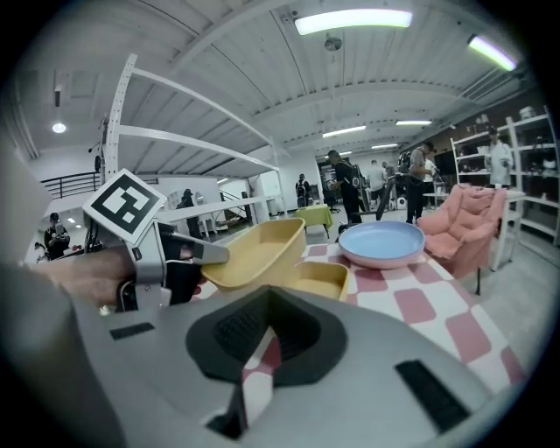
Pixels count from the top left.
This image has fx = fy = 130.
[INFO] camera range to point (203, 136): 122.3 cm.
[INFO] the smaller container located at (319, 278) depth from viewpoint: 27.8 cm.
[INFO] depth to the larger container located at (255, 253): 25.1 cm.
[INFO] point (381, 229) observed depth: 39.6 cm.
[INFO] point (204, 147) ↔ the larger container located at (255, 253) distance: 84.9 cm.
